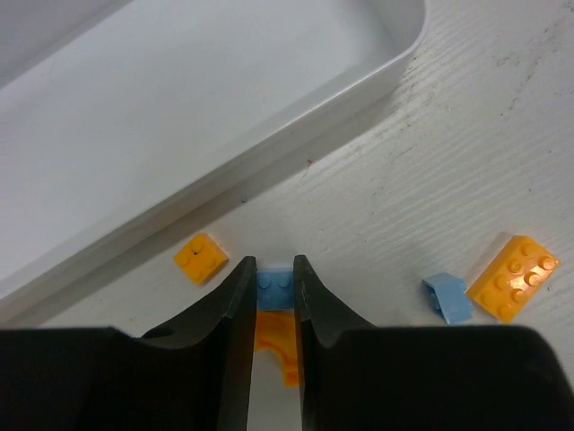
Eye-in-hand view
Q: Judging by depth only, is the spot at (116,159) nearer to the viewer than the spot at (231,323)?
A: Nope
Q: I'd like to know how much farther the spot at (440,48) is than the spot at (348,317) from where the camera is. I need it in inches.
A: Around 2.5 inches deeper.
Q: How far is the spot at (305,198) located from the spot at (440,48), in inches?
A: I'd say 3.3 inches.
Q: The spot at (305,198) — depth, in inches?
A: The depth is 6.0 inches.
